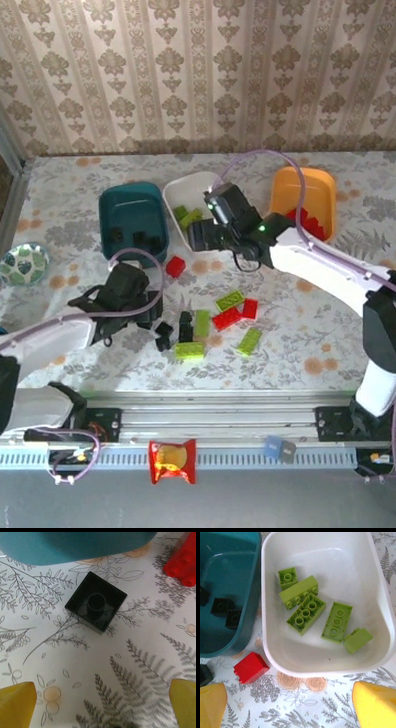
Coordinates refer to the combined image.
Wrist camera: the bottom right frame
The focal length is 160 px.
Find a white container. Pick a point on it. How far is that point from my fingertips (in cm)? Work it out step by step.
Where the fingertips would meet: at (289, 690), depth ≈ 9.3 cm
White container: at (384, 605), depth ≈ 19.8 cm
Forward = object depth − fingertip depth = 19.8 − 9.3 = 10.5 cm
Right of the fingertips ≈ 12.0 cm
Down from the fingertips ≈ -6.5 cm
Straight-line distance = √(forward² + right² + down²) = √(10.5² + 12.0² + (-6.5)²) = 17.2 cm
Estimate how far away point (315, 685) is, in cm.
24.2
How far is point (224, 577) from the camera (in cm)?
33.1
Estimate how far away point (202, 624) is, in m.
0.31
